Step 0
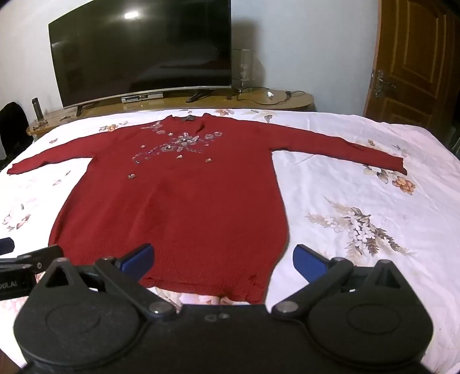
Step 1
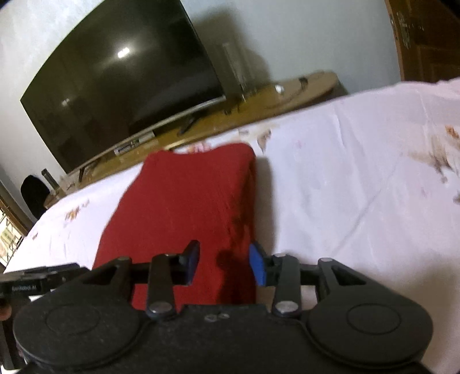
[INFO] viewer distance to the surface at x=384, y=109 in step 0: 107.9 cm
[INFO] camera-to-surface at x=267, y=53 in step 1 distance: 89.3 cm
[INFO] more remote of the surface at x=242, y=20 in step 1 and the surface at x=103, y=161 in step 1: the surface at x=103, y=161 in step 1
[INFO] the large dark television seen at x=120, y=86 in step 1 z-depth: 81.3 cm
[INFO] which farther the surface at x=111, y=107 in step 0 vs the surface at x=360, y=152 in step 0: the surface at x=111, y=107 in step 0
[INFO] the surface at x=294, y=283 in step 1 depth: 7.1 cm
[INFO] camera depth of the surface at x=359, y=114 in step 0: 129.7 cm
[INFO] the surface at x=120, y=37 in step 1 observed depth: 65.5 cm
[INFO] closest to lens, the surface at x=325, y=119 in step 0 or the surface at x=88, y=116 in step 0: the surface at x=325, y=119 in step 0
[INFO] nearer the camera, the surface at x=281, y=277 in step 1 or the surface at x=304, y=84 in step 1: the surface at x=281, y=277 in step 1
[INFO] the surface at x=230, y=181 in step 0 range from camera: 39.6 cm
